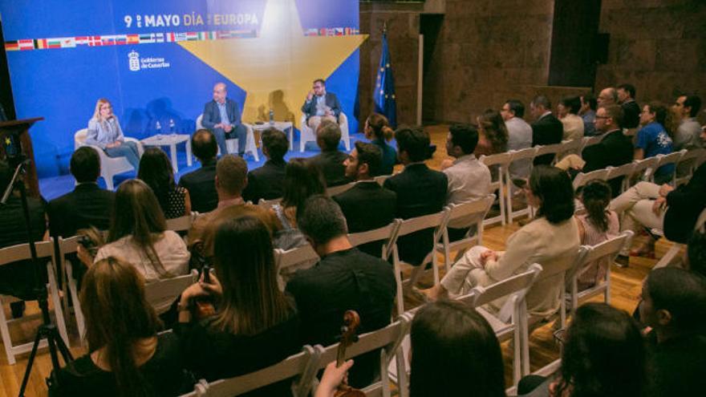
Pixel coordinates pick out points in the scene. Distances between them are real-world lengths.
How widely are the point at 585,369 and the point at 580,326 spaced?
119 millimetres

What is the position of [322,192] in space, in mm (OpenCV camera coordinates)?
(-193, -41, 3496)

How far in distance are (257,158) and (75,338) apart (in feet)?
17.2

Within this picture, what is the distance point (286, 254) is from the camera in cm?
294

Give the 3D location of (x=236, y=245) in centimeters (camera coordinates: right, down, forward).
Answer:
(-43, 17, 199)

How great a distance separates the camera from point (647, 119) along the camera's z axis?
19.9ft

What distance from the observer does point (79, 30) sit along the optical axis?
733cm

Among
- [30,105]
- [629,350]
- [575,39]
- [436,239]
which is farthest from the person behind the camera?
[575,39]

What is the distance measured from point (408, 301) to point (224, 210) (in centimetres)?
176

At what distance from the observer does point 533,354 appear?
355cm

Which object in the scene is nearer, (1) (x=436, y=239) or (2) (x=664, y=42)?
(1) (x=436, y=239)

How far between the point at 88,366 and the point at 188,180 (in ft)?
8.07

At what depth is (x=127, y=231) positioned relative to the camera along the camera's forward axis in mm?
2873

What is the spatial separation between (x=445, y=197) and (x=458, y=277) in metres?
1.05

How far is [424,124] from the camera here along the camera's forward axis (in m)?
12.8

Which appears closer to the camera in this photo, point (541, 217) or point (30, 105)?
point (541, 217)

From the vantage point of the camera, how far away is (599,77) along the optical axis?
9914mm

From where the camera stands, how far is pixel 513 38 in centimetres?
1129

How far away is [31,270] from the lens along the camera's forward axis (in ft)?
11.2

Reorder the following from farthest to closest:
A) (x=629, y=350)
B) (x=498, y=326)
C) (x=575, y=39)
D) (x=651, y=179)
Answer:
(x=575, y=39), (x=651, y=179), (x=498, y=326), (x=629, y=350)

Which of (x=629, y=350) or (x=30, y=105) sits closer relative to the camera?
(x=629, y=350)

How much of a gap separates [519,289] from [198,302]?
1533mm

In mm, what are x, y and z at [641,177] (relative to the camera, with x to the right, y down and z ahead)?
(3032, -219, 5742)
